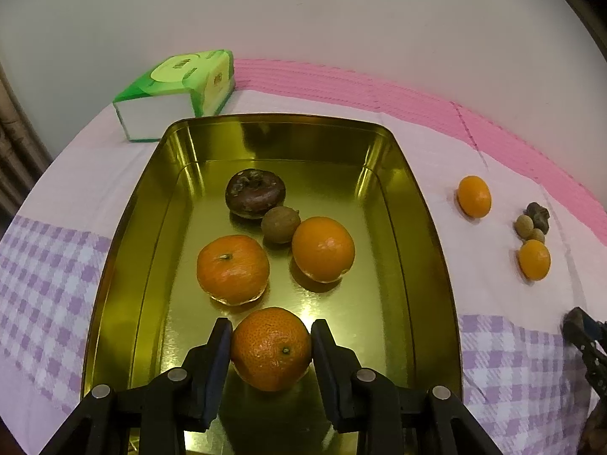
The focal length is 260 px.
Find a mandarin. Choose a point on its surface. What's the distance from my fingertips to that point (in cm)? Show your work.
Where the fingertips would meet: pixel (269, 326), depth ≈ 13.1 cm
Mandarin: pixel (232, 266), depth ≈ 13.5 cm
Forward = object depth - fingertip depth = 13.5 - 13.1 = 0.4 cm
Right of the fingertips ≈ -1.9 cm
Down from the fingertips ≈ -3.1 cm
Total distance = √(forward² + right² + down²) = √(0.4² + (-1.9)² + (-3.1)²) = 3.7 cm
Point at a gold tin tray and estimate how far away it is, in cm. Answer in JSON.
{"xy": [272, 453], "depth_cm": 11.5}
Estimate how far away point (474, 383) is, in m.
0.122
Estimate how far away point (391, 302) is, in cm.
15.7
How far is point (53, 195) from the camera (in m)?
0.215
